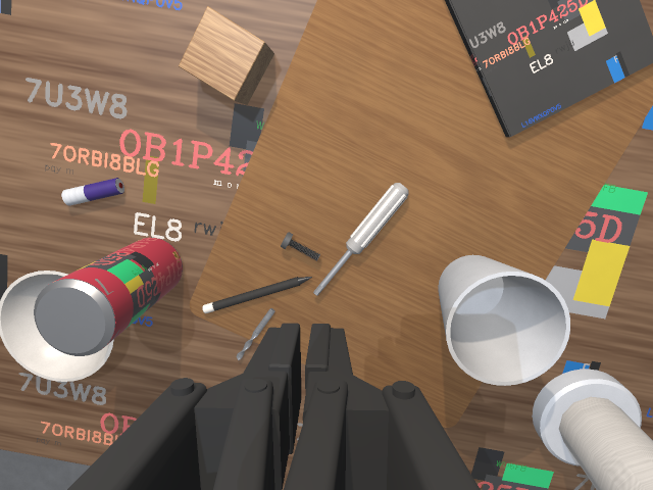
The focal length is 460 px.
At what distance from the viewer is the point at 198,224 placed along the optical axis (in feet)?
1.355

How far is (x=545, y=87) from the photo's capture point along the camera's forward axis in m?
0.364

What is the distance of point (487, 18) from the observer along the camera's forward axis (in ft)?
1.163

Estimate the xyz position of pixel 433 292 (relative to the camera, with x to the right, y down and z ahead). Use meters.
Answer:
(0.096, 0.043, 0.417)

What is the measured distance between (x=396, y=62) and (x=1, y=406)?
1.647ft

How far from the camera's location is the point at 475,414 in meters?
0.443

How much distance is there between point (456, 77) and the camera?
375 mm

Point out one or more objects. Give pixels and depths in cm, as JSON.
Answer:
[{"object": "can", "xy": [106, 296], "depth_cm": 29.4}, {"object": "screwdriver", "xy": [369, 227], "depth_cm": 38.9}, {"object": "battery", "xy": [93, 191], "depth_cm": 39.6}, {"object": "cup", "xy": [501, 321], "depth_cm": 39.4}, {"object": "pen", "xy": [254, 294], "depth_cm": 41.6}, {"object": "cube", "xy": [227, 57], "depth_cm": 33.6}]

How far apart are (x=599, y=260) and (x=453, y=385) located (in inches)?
6.74

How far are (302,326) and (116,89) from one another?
262mm

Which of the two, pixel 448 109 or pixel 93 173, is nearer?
pixel 448 109

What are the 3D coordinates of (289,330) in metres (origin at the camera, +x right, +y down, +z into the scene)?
(-0.010, 0.023, 0.123)

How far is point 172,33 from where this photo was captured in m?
0.378

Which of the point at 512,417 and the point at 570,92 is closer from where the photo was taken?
the point at 570,92

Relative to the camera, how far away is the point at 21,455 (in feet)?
5.158

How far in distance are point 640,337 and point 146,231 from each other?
45.8 centimetres

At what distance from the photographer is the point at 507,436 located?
44.7 centimetres
